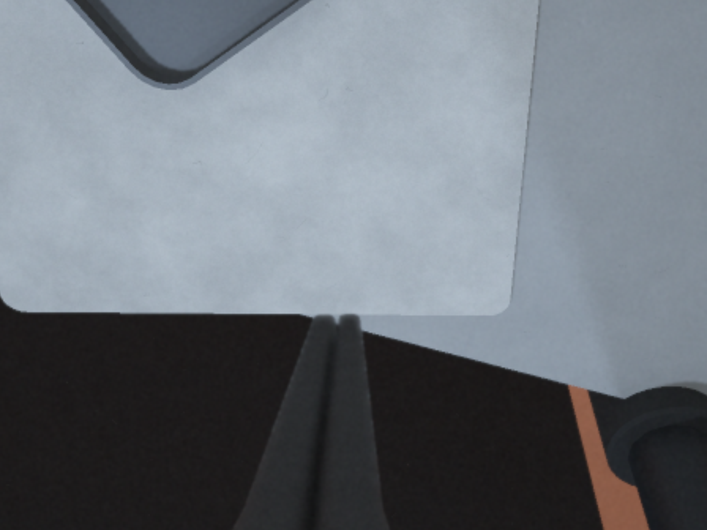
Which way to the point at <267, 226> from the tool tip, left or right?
left
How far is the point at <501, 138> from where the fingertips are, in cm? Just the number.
31.3
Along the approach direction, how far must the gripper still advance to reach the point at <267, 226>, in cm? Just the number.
29.1
